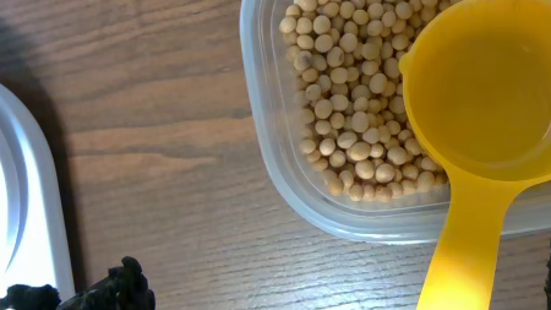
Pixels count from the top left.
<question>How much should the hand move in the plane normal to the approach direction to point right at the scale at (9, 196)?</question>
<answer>172 millimetres left, then 39 millimetres down.</answer>
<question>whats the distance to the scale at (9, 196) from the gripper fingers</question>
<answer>204 millimetres.</answer>
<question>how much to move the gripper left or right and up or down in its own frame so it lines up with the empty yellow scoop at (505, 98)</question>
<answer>62 millimetres right, then 26 millimetres up.</answer>
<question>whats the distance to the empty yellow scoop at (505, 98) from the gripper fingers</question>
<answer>97 millimetres.</answer>
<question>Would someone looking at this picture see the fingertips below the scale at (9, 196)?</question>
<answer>Yes.</answer>
